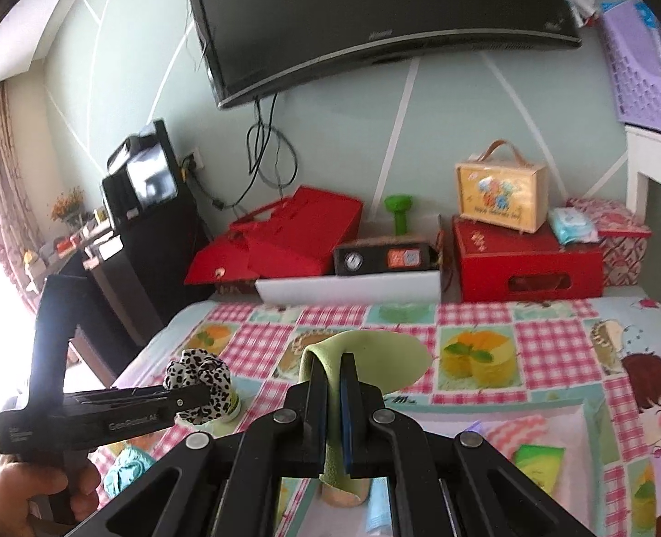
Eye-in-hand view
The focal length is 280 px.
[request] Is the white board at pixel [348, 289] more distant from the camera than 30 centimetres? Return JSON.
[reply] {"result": true}
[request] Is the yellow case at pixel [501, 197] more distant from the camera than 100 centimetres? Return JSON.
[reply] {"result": false}
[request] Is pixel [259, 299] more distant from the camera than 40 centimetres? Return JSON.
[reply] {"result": true}
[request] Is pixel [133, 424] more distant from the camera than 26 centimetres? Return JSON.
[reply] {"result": false}
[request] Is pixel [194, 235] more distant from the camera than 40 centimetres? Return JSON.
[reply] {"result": true}
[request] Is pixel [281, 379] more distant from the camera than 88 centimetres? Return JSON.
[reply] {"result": false}
